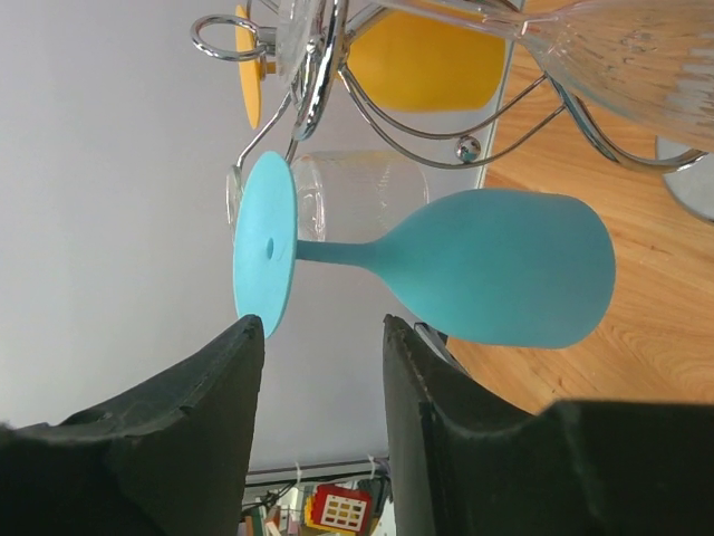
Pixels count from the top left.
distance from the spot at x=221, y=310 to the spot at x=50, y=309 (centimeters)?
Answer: 22.2 cm.
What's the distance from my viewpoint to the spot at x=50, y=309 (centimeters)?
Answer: 61.5 cm.
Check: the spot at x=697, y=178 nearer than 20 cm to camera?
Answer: Nope.
